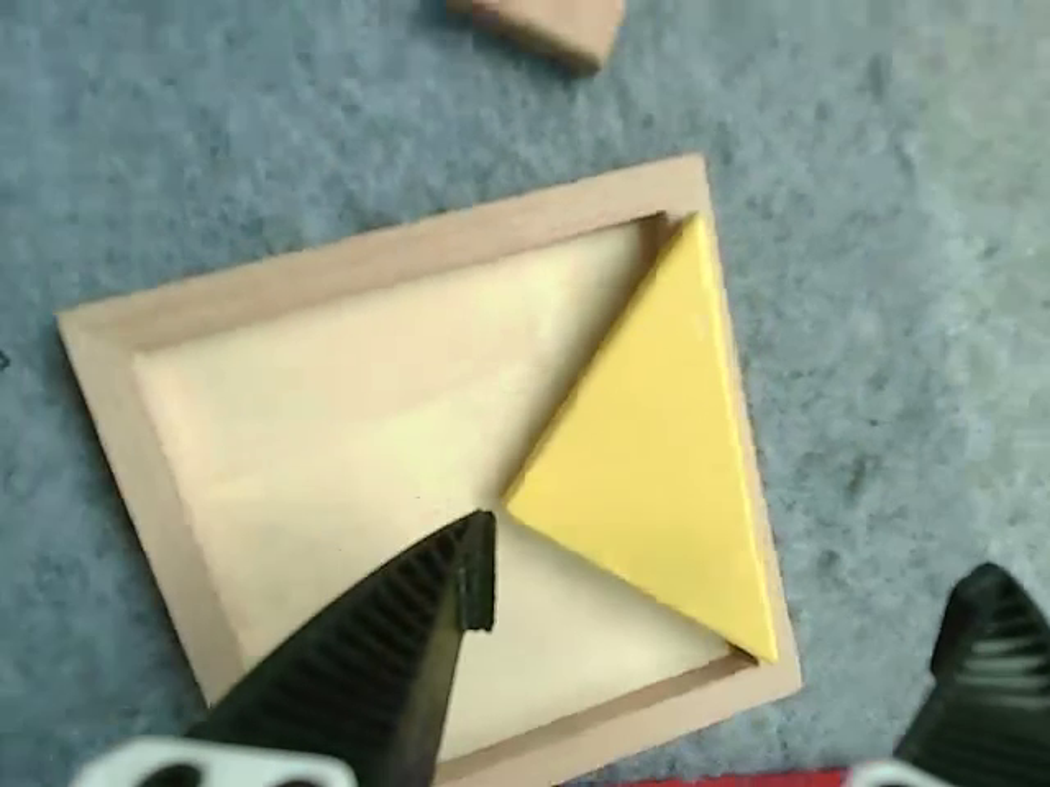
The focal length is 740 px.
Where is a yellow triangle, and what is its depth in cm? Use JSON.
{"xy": [665, 445], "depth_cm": 15.2}
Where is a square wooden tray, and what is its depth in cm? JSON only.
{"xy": [115, 395], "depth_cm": 13.2}
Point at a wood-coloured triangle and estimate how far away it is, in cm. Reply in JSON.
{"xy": [542, 25], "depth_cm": 13.3}
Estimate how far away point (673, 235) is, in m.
0.15
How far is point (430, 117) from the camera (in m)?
0.14
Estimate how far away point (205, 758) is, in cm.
7.0
